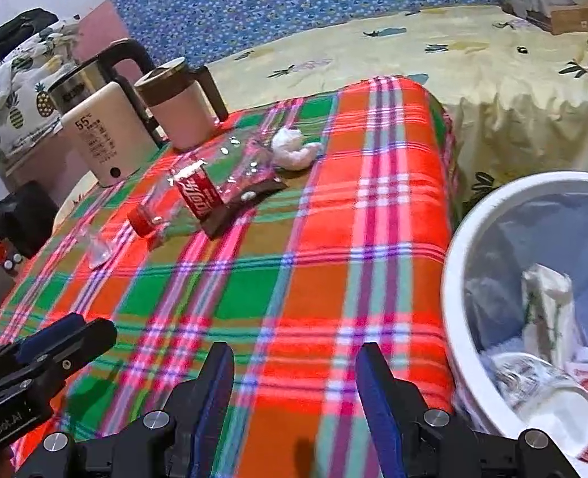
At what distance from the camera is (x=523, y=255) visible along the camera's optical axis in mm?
244

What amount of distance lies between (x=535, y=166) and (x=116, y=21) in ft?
5.749

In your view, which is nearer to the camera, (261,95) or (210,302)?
(210,302)

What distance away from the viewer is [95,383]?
22.7cm

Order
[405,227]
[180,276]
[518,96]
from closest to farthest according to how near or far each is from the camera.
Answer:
[405,227]
[180,276]
[518,96]

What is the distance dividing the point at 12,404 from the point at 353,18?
155.5 centimetres

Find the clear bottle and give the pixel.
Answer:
(200, 192)

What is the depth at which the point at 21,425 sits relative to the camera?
98 mm

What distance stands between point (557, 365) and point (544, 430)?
98 mm

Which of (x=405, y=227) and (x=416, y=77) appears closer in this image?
(x=405, y=227)

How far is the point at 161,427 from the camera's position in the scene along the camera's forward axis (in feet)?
0.229

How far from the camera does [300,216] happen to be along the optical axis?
291mm

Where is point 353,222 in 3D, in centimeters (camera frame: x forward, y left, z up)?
(26.3, -4.5, 1.2)

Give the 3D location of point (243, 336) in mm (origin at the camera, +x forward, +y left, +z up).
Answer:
(219, 33, -63)

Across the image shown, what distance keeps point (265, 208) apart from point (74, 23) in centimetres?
135.1

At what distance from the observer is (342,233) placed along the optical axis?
25.8 cm

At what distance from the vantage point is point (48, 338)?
0.608 feet

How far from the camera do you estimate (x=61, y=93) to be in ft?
1.464
